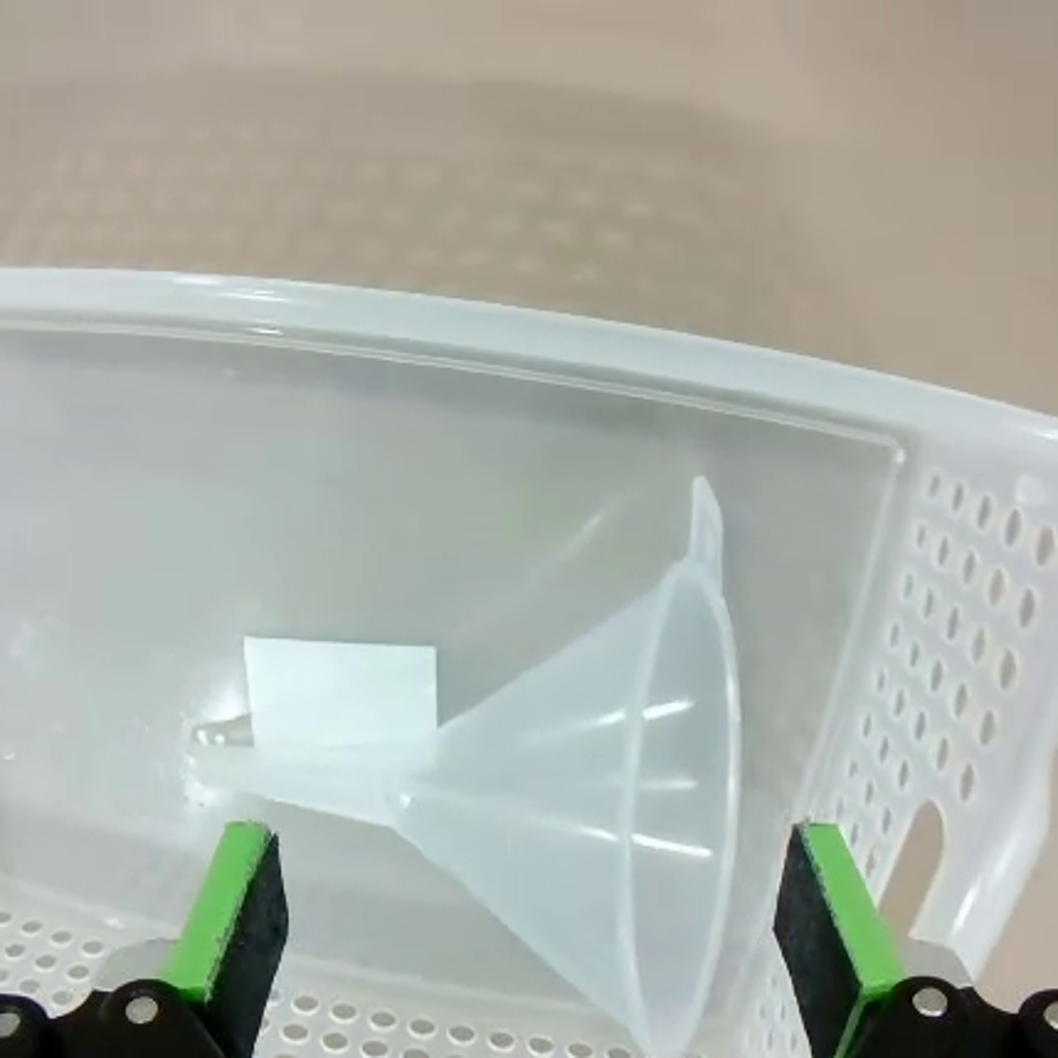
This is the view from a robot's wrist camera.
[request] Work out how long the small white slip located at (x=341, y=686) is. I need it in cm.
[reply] 5.1
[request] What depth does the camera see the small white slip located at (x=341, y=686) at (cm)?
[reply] 22.7
